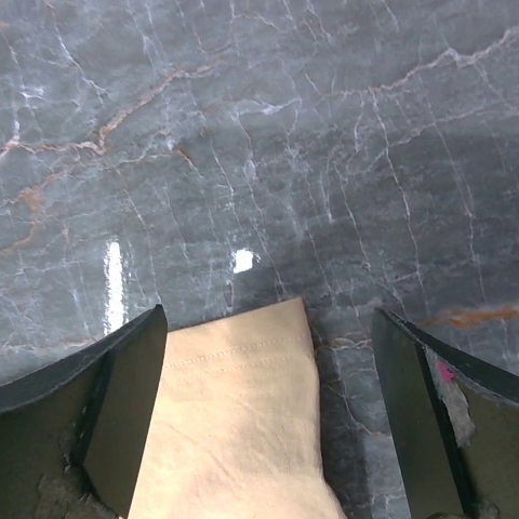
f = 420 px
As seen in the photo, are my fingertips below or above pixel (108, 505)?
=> Above.
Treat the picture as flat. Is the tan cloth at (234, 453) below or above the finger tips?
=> Below.
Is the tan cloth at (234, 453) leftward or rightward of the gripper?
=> Left.
